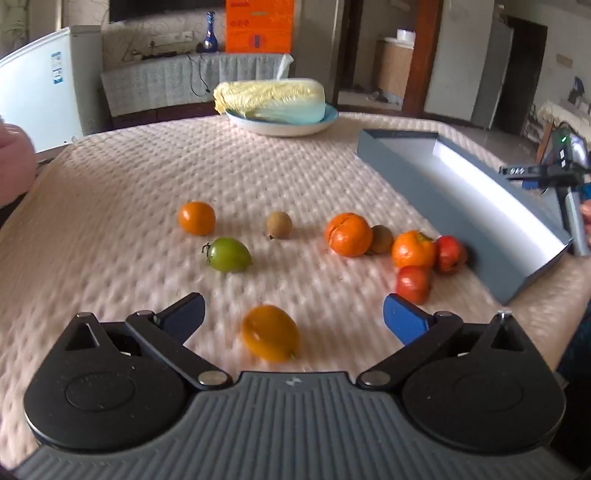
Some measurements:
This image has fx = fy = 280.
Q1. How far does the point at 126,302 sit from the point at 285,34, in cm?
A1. 171 cm.

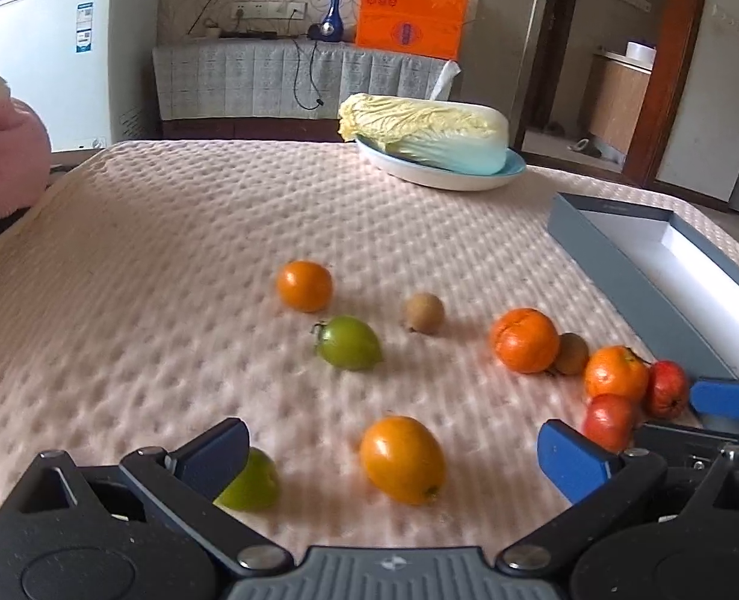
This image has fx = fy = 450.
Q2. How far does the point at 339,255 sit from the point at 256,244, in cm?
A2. 6 cm.

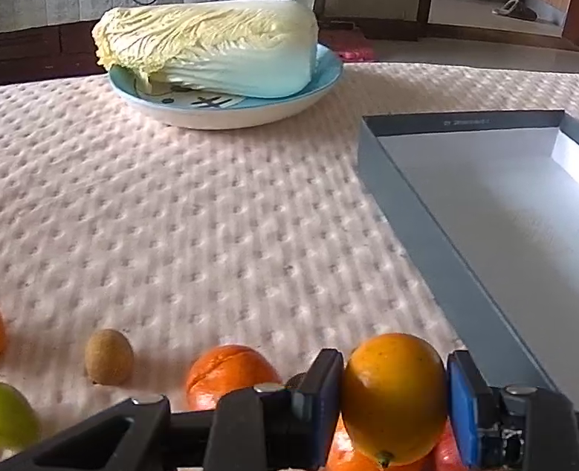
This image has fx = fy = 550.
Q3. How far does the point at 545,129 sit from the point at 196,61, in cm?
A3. 28 cm.

